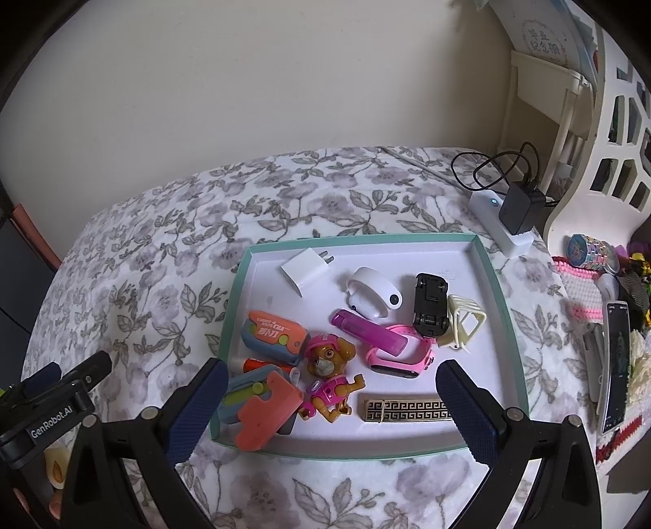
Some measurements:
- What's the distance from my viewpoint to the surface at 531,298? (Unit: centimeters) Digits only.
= 24.1
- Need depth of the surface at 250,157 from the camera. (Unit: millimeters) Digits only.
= 517
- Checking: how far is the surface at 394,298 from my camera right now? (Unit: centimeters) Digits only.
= 22.5
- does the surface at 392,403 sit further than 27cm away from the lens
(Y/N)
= N
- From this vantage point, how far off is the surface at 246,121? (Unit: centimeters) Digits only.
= 45.0
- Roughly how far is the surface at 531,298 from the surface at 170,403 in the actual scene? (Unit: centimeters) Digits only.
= 35.6
